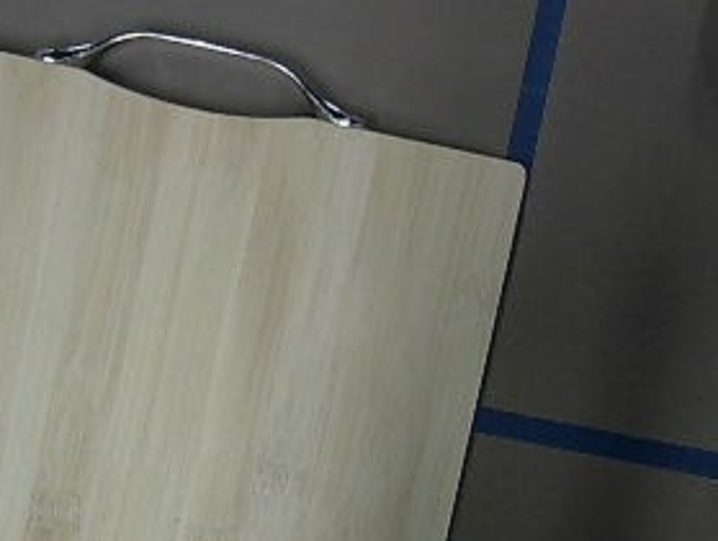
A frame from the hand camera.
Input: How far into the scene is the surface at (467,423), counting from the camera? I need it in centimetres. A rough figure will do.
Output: Around 44 centimetres.
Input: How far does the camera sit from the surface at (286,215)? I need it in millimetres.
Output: Around 431 millimetres.
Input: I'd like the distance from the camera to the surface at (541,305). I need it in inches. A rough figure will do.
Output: Around 17 inches.
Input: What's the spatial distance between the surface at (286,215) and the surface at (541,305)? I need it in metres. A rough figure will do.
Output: Around 0.10 metres.
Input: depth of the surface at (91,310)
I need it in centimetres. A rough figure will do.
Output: Around 43 centimetres.
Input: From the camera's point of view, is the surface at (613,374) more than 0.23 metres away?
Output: Yes.
